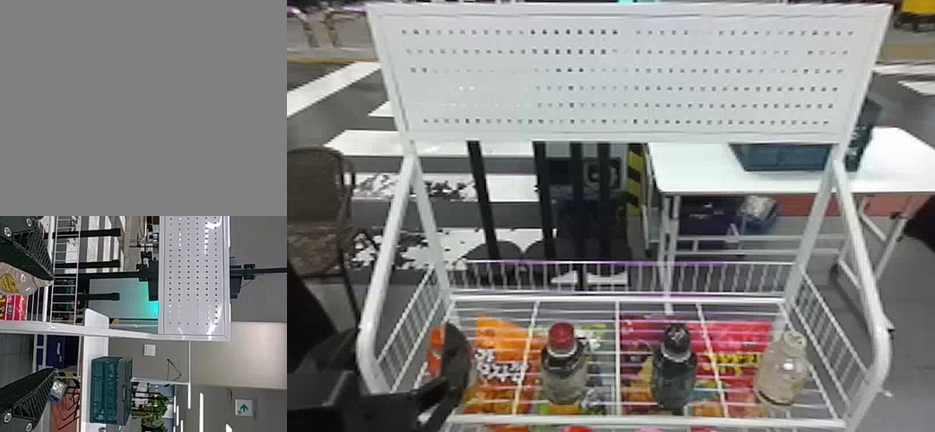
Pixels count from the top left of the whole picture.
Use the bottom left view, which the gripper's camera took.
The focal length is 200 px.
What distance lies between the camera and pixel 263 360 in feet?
6.88

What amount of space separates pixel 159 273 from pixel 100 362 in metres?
0.94

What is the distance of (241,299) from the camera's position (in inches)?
106.14

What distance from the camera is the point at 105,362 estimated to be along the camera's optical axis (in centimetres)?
132.7

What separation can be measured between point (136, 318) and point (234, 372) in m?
1.19

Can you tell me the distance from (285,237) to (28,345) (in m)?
3.04

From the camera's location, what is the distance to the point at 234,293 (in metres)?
1.56

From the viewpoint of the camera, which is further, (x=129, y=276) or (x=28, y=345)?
(x=28, y=345)

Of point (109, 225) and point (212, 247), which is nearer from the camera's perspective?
point (212, 247)

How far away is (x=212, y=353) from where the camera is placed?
2.14 meters

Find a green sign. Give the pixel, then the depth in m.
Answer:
[243, 408], 2.825 m

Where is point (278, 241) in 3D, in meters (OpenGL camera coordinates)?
(1.612, 0.986, -2.438)

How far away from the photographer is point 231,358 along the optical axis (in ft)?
6.97

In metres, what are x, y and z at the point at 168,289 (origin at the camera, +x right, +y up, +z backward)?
(0.067, 0.096, -0.546)

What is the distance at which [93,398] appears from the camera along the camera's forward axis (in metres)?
1.32

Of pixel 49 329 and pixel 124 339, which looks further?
pixel 124 339

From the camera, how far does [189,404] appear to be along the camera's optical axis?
148.43 inches

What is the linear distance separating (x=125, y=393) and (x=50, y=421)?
1.37 meters
